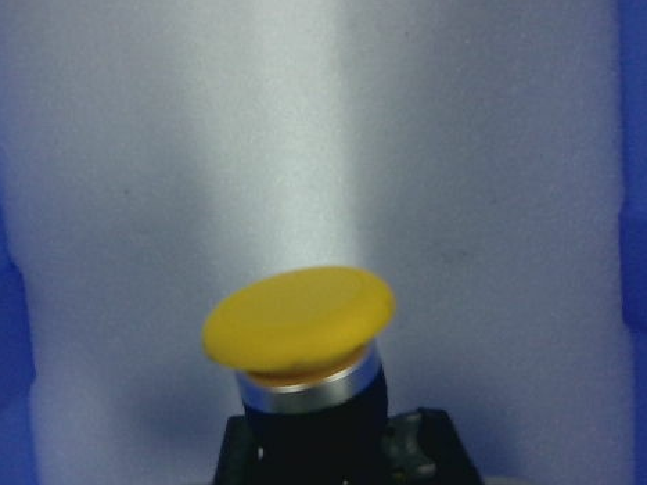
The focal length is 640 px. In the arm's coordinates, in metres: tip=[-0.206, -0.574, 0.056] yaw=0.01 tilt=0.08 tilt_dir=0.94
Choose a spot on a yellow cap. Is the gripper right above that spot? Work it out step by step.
Yellow cap: at (302, 320)
Going straight down, the gripper lands at: (335, 452)
Gap right in the image ≈ -0.009 m
Gap up in the image ≈ 0.037 m
Image right, in the arm's axes = (cos(yaw), sin(yaw)) = (cos(0.01), sin(0.01)) = (1.000, 0.010)
Image up, in the arm's axes = (-sin(yaw), cos(yaw)) = (-0.010, 1.000)
Move = gap right * image right + gap up * image up = -0.009 * (1.000, 0.010) + 0.037 * (-0.010, 1.000) = (-0.009, 0.037) m
Goal = tip + move = (-0.206, -0.574) + (-0.009, 0.037) = (-0.215, -0.537) m
Distance to move = sqrt((-0.009)^2 + 0.037^2) = 0.038 m
Lined up (within 0.02 m)? 0.038 >= 0.02, so no
